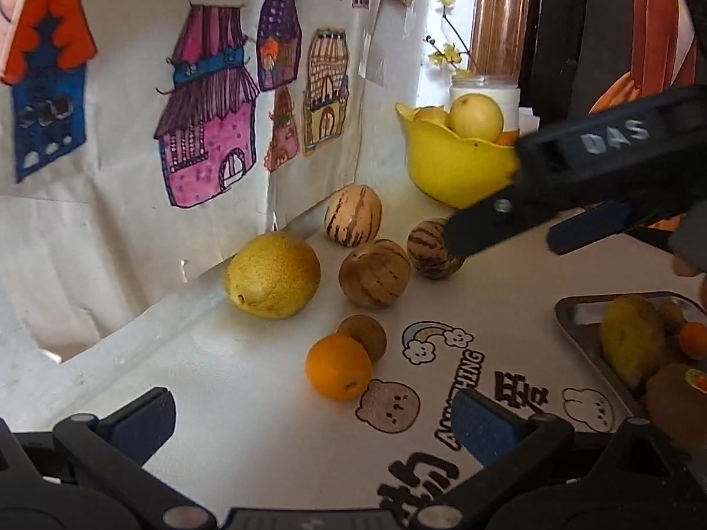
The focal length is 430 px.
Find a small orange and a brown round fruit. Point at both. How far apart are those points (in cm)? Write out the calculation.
Small orange: at (339, 370), depth ≈ 20.8 cm
Brown round fruit: at (375, 273), depth ≈ 27.3 cm
Gap in the image plane ≈ 5.6 cm
Depth gap = 27.3 − 20.8 = 6.5 cm
Total distance = √(gap in the image plane² + depth gap²) = √(5.6² + 6.5²) = 8.6 cm
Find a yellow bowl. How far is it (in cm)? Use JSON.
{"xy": [456, 170], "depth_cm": 42.7}
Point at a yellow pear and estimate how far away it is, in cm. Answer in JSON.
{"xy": [476, 115], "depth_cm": 37.3}
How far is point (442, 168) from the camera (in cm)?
43.9
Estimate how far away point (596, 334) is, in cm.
27.5
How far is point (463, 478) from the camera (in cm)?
18.0
